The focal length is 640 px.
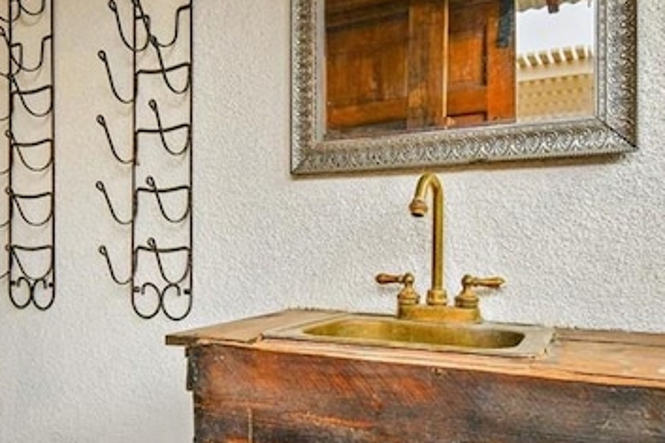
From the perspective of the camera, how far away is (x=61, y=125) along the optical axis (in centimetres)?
167

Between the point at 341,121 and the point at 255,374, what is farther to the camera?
the point at 341,121

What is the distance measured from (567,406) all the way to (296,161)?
2.49 ft

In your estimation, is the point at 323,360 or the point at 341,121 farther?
the point at 341,121

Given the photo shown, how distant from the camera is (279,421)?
3.02 ft

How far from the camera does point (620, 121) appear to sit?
1122mm

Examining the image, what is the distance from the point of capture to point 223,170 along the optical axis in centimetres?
145

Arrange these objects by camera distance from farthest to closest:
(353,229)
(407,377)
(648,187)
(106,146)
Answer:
(106,146)
(353,229)
(648,187)
(407,377)

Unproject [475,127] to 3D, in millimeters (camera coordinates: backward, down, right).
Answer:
(-1219, -171, 258)

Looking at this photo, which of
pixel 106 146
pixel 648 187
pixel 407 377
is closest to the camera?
pixel 407 377

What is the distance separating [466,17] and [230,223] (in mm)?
640

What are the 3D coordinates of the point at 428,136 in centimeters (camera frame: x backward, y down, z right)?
(-125, -16, 18)

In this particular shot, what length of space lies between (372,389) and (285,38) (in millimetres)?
822

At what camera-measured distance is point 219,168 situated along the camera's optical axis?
1459 mm

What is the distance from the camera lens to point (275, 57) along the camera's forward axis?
4.59 feet

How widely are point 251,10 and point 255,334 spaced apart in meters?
0.77

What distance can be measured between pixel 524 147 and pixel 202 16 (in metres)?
0.79

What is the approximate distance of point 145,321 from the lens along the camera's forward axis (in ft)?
5.01

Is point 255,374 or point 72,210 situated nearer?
point 255,374

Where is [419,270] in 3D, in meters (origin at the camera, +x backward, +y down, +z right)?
(-1.27, 0.10, 0.16)

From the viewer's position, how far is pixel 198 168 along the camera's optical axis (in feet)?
4.86

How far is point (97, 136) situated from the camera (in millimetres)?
1614

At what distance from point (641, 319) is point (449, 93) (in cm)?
51
